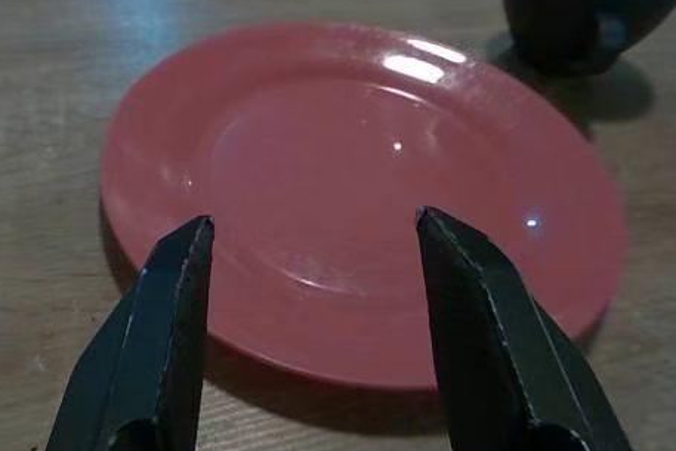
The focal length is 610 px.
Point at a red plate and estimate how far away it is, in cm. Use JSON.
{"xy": [306, 135], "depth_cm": 28.3}
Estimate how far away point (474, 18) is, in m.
0.399
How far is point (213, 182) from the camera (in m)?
0.252
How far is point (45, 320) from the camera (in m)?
0.201
